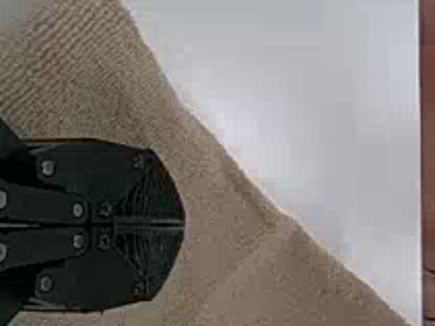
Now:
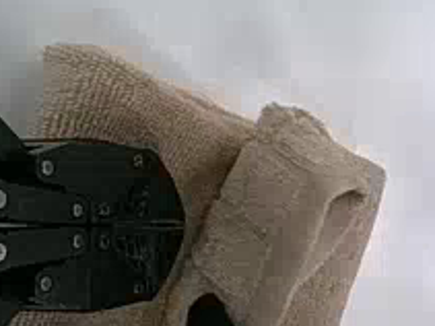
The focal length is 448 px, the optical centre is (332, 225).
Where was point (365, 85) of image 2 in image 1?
[264, 63]
